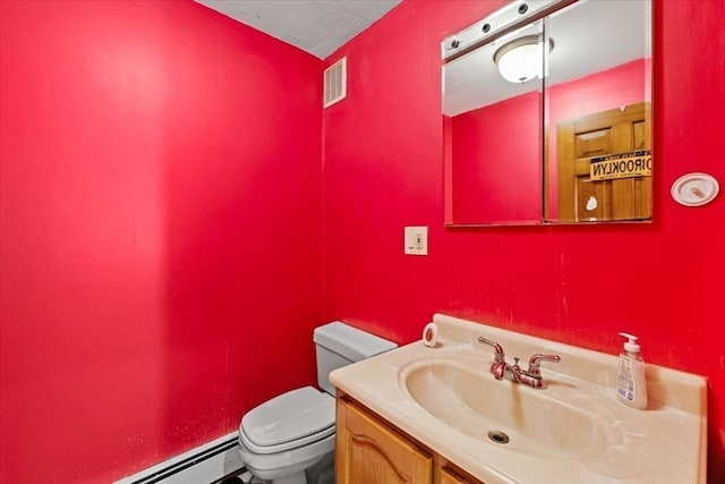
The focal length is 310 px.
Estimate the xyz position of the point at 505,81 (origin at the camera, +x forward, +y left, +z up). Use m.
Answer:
(1.04, -0.48, 0.54)

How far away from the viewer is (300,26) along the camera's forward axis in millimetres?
1487

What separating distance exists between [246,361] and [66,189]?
100cm

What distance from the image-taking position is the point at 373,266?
148 centimetres

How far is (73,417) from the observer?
1.12m

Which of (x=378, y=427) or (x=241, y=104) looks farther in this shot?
(x=241, y=104)

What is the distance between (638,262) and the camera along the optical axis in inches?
31.0

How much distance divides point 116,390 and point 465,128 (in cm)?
165

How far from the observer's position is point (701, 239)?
27.7 inches

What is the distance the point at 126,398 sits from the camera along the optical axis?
1216 mm

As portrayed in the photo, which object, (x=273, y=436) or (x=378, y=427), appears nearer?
(x=378, y=427)

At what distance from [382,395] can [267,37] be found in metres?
1.68

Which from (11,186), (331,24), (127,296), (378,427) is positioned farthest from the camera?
(331,24)

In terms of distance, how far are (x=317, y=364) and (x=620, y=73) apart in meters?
1.62

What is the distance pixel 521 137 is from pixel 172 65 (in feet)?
4.55

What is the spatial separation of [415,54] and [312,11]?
0.52 m

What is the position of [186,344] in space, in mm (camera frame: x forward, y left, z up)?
(1354, 767, -444)

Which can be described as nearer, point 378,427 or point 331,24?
point 378,427

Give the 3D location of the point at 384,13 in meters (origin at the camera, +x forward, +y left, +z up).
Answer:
(1.38, -0.10, 1.02)

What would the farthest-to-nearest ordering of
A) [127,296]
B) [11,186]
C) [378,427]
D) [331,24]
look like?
[331,24] > [127,296] > [11,186] > [378,427]

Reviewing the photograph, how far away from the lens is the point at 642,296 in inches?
30.8

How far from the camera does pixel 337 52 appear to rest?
1661 millimetres

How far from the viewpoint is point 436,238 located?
1.21 meters
